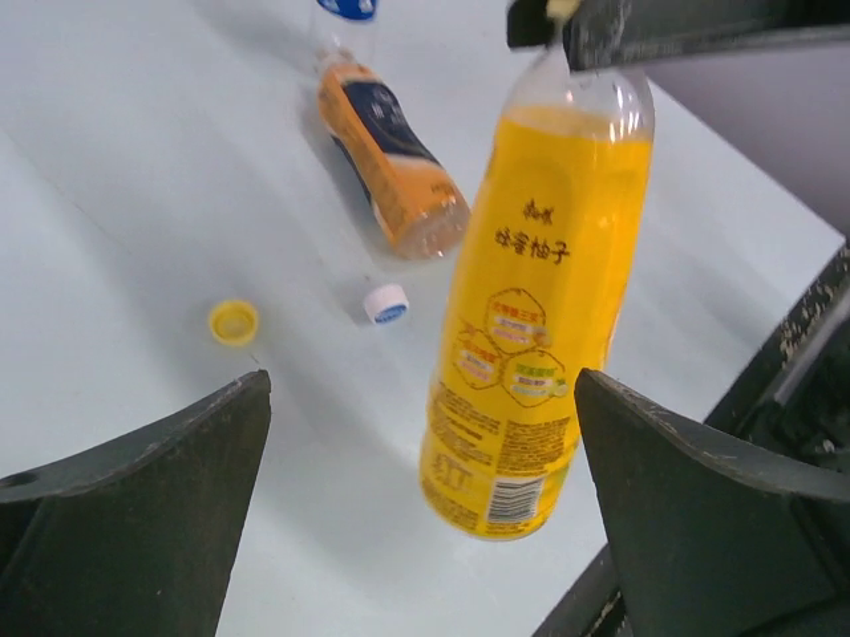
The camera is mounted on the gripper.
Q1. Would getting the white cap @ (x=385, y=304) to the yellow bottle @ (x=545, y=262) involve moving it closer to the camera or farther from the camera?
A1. Closer.

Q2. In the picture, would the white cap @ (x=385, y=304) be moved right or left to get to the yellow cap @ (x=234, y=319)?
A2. Left.

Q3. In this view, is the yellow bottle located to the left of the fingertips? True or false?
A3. False.

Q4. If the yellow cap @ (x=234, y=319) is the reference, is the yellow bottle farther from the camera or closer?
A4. Closer.

